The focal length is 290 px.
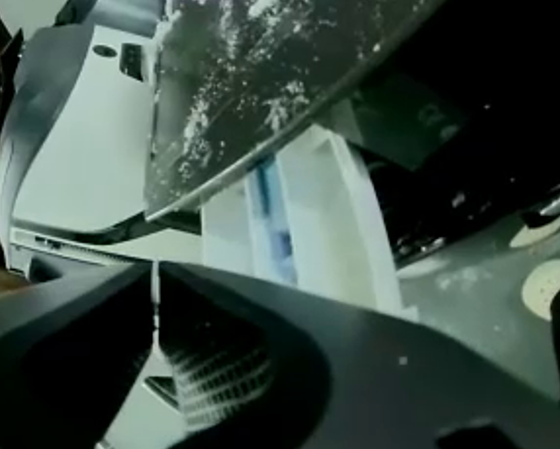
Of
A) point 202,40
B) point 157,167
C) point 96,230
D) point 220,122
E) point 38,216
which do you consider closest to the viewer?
point 220,122

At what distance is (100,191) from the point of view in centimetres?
45.3

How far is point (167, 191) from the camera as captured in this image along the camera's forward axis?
0.763 ft

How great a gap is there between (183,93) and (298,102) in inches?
6.32

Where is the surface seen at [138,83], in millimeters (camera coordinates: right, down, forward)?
(-251, -253, 457)

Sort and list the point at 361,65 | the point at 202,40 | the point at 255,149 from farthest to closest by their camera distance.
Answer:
1. the point at 202,40
2. the point at 255,149
3. the point at 361,65

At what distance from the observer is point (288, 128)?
13.6cm

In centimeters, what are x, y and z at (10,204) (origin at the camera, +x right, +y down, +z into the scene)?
(-47.7, 0.2, 40.2)

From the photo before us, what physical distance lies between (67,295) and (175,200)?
6.20 inches

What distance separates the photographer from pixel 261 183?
234 mm

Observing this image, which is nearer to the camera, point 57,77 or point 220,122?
point 220,122

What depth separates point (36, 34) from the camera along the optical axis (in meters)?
0.37

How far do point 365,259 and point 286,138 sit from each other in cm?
7.0

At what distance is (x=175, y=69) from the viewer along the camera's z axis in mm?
270

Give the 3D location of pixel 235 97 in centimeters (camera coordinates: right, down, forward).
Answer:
(-2.3, -7.6, 16.9)

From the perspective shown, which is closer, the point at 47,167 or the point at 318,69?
the point at 318,69

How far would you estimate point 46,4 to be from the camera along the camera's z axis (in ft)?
2.89

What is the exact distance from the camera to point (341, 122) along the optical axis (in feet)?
0.46

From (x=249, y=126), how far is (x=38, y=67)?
48.4 cm

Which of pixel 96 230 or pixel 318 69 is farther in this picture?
pixel 96 230

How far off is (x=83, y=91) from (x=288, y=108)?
0.43m

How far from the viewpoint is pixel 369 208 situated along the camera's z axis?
16.4cm

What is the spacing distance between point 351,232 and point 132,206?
1.468ft
